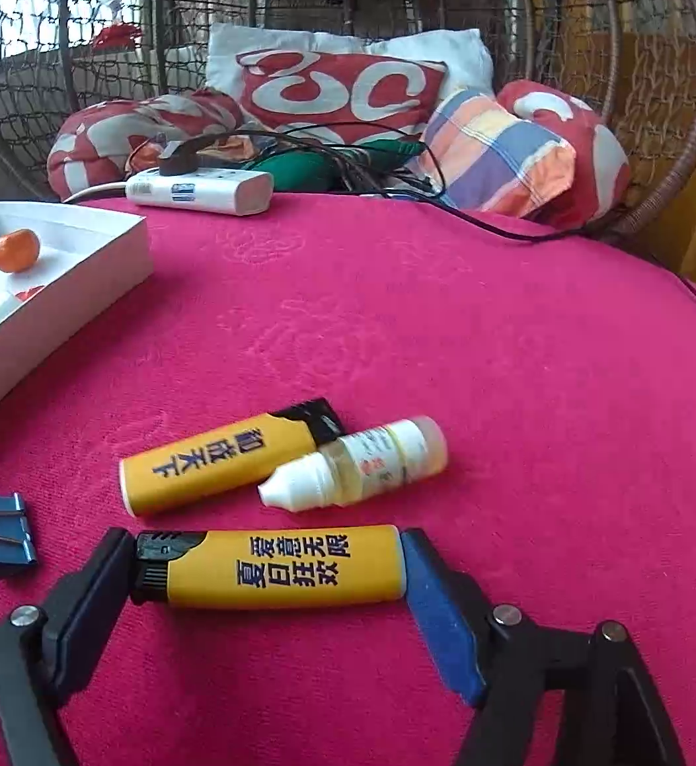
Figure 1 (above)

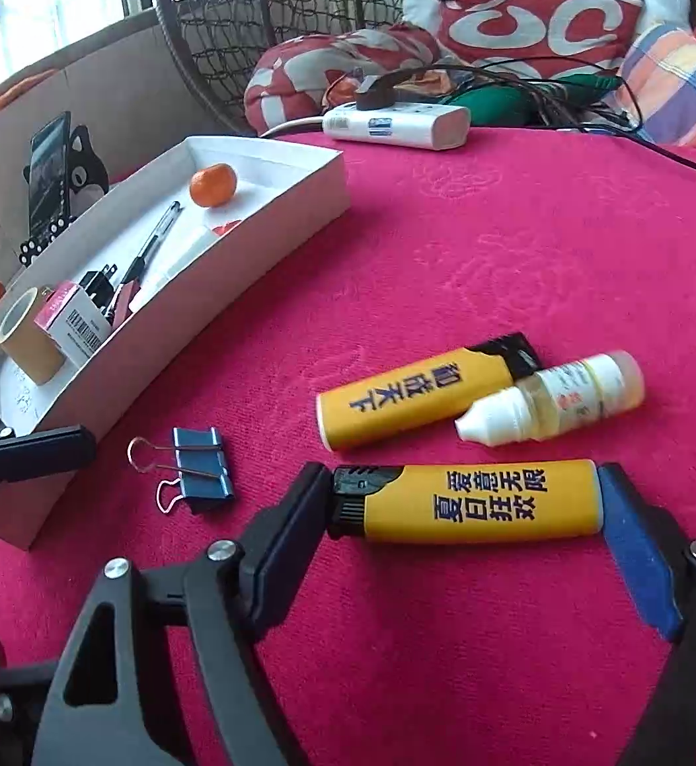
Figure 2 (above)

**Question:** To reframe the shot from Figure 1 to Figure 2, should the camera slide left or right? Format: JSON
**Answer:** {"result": "left"}

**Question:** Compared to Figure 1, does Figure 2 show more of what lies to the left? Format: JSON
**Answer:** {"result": "yes"}

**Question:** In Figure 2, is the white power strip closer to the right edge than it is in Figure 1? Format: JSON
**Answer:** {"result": "yes"}

